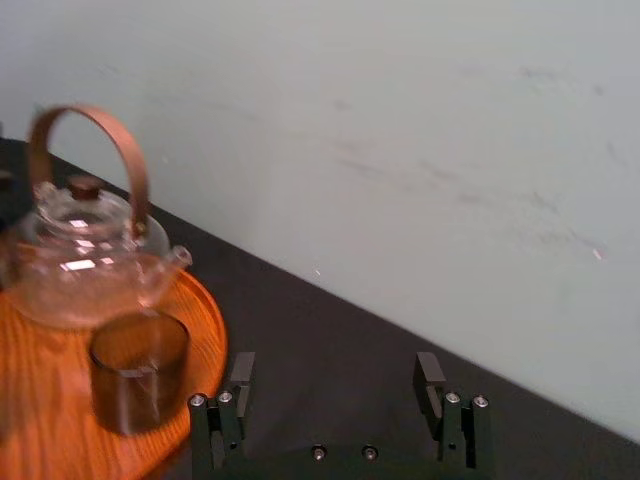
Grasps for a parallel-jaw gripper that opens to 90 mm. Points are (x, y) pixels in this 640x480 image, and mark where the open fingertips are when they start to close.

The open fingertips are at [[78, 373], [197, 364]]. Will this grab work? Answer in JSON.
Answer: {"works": true}

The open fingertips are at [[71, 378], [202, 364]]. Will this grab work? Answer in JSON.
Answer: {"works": true}

